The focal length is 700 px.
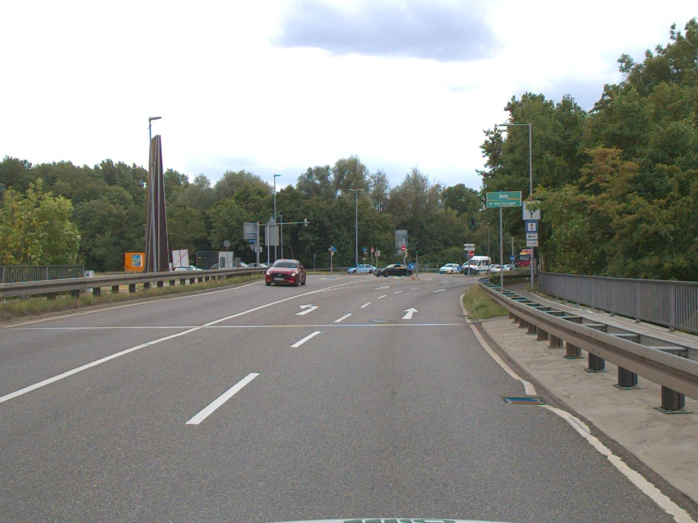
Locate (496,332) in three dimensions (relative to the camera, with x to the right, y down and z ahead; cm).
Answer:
(326, 148, 1543)

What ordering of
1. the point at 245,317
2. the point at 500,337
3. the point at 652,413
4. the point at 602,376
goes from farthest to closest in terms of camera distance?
the point at 245,317 → the point at 500,337 → the point at 602,376 → the point at 652,413

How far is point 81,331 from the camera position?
13913 mm

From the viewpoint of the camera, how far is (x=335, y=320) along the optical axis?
18383mm

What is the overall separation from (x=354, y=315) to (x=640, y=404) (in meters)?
13.3

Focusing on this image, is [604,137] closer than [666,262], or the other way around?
[666,262]

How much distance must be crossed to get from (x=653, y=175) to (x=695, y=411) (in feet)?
84.4

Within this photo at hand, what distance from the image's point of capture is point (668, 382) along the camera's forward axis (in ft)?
20.4

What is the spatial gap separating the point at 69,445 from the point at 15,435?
23.4 inches

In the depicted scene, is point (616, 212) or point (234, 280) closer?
point (616, 212)

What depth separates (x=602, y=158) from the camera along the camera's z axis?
30116mm

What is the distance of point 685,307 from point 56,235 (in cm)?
2054

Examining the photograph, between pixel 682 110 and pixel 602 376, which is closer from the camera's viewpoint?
pixel 602 376

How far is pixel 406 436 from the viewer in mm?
6187

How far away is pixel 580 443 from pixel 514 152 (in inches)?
1559

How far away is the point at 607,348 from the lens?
7962 mm

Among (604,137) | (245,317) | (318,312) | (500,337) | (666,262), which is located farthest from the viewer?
(604,137)

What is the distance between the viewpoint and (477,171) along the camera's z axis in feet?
179

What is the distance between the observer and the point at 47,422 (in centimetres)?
646

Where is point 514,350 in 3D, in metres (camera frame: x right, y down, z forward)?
(2.83, 1.46, 12.05)

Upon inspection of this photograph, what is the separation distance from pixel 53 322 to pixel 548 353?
10696 mm

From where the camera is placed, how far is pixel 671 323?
14.2m

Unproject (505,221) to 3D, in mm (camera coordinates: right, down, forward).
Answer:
(8936, -2186, 40020)
